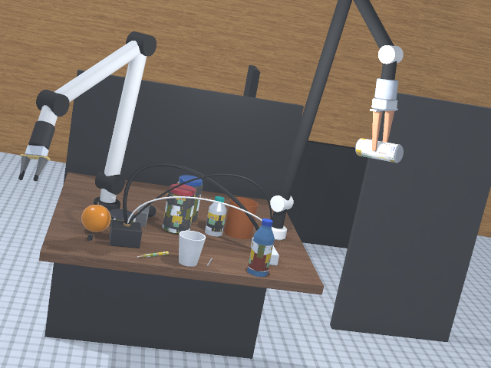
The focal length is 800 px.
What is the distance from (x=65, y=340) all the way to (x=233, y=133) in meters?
1.01

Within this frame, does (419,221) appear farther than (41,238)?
No

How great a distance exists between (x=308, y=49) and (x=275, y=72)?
0.25 m

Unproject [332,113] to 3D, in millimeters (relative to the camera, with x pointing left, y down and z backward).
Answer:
(-563, -459, -5144)

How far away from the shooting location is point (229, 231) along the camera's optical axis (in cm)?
249.2

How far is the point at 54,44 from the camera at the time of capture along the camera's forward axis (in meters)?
5.03

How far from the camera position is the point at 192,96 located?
2807 millimetres

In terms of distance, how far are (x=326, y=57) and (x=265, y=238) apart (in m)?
0.58

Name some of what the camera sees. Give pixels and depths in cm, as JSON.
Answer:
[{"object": "bottle", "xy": [215, 218], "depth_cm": 245.3}, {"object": "mug", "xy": [239, 220], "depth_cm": 247.1}]

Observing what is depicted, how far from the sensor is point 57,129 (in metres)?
5.18

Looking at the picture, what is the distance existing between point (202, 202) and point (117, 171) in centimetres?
41.5

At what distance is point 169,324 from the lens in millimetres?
3054

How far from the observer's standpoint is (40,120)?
222.0cm

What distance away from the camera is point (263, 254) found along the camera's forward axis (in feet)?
7.22

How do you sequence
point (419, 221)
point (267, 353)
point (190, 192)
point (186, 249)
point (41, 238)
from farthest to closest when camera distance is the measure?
point (41, 238)
point (419, 221)
point (267, 353)
point (190, 192)
point (186, 249)

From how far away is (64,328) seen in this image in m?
3.01

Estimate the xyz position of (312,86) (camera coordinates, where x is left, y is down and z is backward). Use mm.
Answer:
(-202, -295, -2400)

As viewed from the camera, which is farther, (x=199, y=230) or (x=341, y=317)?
(x=341, y=317)
